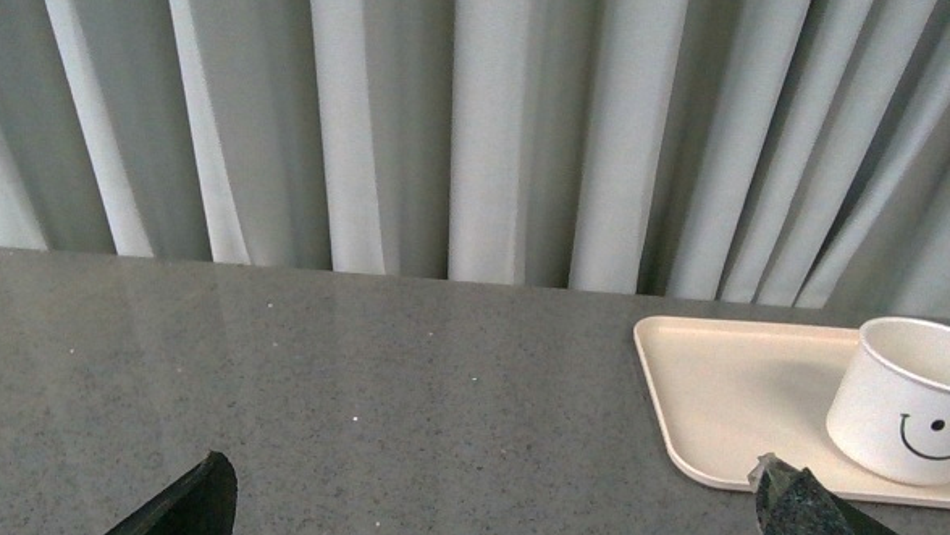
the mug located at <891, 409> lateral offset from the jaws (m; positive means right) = +0.286
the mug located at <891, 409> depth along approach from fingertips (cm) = 25.5
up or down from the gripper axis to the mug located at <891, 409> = down
